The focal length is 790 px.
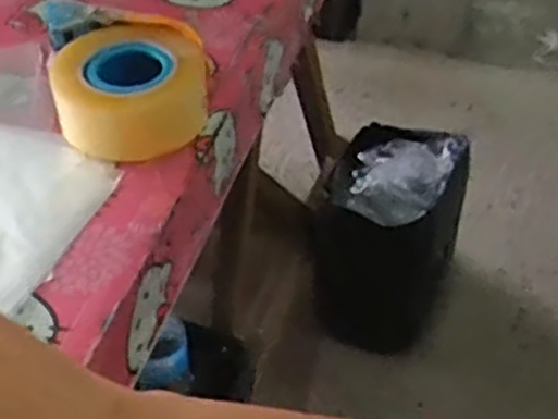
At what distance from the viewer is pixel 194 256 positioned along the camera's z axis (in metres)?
0.64

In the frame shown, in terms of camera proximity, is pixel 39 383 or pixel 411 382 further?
pixel 411 382

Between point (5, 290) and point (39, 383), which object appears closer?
point (39, 383)

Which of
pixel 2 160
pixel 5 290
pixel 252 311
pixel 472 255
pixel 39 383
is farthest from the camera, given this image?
pixel 472 255

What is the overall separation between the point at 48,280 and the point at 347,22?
1.93m

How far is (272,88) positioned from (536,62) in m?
1.55

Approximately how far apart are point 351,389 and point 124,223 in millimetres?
883

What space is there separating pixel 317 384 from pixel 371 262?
0.23 metres

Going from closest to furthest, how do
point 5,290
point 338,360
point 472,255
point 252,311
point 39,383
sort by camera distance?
point 39,383 < point 5,290 < point 252,311 < point 338,360 < point 472,255

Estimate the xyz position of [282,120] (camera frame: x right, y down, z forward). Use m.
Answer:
(0.007, -0.205, 1.814)

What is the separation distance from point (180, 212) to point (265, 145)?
1.28 m

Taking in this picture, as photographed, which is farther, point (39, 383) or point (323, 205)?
point (323, 205)

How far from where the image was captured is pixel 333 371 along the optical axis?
4.499 ft

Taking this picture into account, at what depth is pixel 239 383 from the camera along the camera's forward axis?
115.7 cm

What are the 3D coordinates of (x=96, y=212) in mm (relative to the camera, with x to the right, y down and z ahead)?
(-138, 2, 594)

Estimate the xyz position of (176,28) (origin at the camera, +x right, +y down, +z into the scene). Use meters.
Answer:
(-0.086, -0.152, 0.663)

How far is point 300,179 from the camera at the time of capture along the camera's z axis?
75.44 inches

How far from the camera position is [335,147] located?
159.5cm

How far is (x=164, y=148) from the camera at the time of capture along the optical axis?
64.0 cm

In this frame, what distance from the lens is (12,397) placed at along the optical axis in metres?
0.26

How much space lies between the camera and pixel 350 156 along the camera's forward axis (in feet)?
4.55

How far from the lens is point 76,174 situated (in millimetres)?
623

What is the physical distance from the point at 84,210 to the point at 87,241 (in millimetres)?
31
